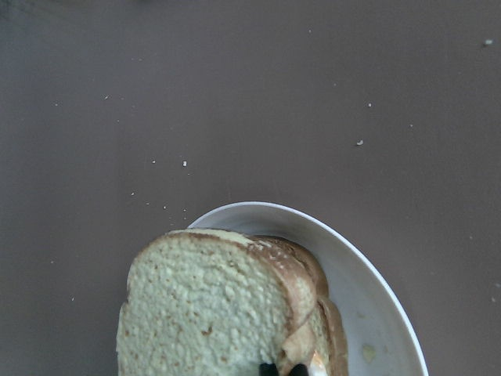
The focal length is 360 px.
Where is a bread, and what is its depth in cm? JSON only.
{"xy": [221, 303], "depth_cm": 14.9}
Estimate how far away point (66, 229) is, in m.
0.418
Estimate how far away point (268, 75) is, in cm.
25.9
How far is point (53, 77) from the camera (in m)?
0.457
